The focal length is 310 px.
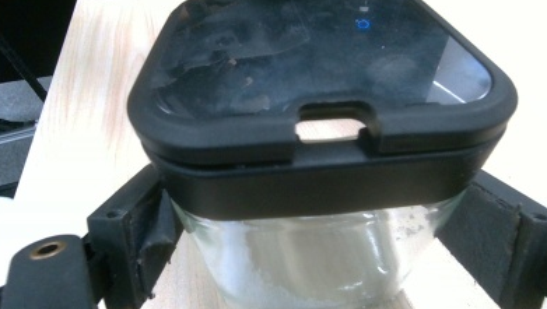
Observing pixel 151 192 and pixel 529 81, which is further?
pixel 529 81

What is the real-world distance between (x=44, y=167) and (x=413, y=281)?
0.649 feet

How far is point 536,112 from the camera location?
0.189 metres

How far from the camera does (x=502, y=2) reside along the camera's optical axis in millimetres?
311

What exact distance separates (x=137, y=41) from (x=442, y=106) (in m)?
0.294

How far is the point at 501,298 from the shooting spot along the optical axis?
0.069 metres

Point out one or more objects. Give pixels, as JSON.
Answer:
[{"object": "black square lid", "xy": [318, 73]}]

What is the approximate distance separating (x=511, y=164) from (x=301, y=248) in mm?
154

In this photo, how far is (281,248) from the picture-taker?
0.214 ft

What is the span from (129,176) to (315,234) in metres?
0.134

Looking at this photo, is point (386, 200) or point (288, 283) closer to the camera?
point (386, 200)

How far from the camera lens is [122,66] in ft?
0.818

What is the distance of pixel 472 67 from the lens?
6.3 cm

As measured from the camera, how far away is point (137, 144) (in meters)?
0.182

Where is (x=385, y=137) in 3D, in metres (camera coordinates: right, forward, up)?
(0.016, 0.043, 0.002)

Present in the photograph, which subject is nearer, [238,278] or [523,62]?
[238,278]

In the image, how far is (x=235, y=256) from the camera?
68 millimetres

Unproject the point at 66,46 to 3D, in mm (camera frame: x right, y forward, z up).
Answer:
(-192, 281, 100)
